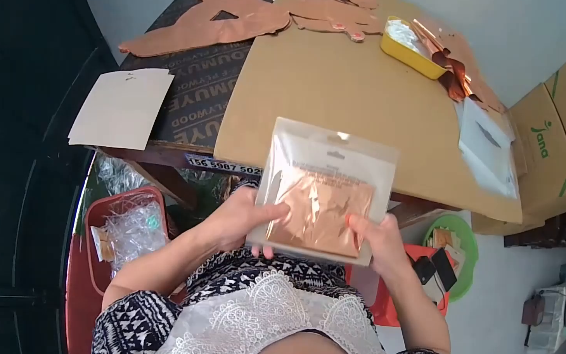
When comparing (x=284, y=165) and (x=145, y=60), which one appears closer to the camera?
(x=284, y=165)

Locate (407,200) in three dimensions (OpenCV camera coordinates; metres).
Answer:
(0.409, 0.074, 0.706)

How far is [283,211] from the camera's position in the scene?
12.53 inches

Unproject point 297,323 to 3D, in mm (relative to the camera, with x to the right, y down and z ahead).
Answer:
(16, 157, 222)

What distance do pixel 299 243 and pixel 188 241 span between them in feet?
0.51

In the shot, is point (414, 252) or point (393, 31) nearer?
point (393, 31)

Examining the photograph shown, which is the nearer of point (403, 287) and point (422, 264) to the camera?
point (403, 287)

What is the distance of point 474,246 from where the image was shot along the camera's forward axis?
3.482 feet

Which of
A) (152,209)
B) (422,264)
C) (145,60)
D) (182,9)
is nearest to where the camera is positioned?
(145,60)

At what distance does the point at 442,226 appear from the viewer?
117.6cm

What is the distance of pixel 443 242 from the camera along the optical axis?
111.4 centimetres

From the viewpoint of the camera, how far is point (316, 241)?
0.33m

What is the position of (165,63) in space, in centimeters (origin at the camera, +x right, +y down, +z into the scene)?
(-25.8, -25.4, 43.7)

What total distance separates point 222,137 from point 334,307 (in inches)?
11.77

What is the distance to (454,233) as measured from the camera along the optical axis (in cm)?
114.1

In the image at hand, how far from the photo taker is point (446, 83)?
481 mm

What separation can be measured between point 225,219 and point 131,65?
45.1cm

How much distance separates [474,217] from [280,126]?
1.70m

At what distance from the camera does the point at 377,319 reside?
0.62 m

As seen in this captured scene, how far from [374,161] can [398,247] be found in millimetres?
137

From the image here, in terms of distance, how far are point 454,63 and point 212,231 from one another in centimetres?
66.5

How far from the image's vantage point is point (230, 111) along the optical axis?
15.23 inches

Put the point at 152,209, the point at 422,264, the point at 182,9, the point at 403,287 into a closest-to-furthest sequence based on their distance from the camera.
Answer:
the point at 403,287 < the point at 182,9 < the point at 422,264 < the point at 152,209
